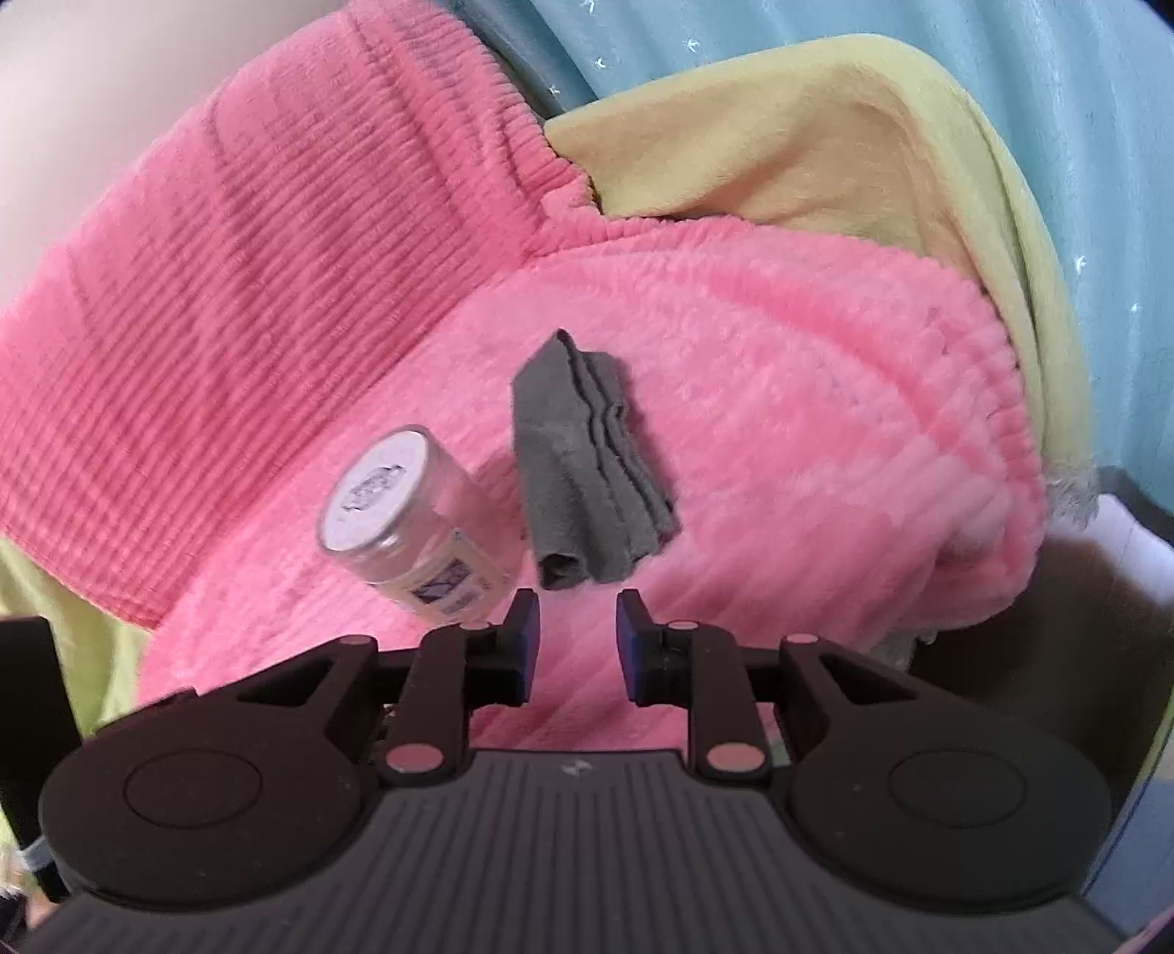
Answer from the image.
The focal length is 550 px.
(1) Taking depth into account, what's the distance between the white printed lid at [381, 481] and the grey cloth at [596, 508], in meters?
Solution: I get 0.113 m.
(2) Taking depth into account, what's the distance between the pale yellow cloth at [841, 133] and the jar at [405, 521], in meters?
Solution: I get 0.374 m.
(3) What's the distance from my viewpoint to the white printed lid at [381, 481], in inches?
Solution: Its depth is about 10.8 in.
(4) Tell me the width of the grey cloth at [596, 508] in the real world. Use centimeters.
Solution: I'd put it at 6.8 cm.
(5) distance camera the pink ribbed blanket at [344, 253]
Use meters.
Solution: Its depth is about 0.544 m.
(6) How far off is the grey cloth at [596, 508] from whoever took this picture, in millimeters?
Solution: Roughly 269 mm from the viewpoint.
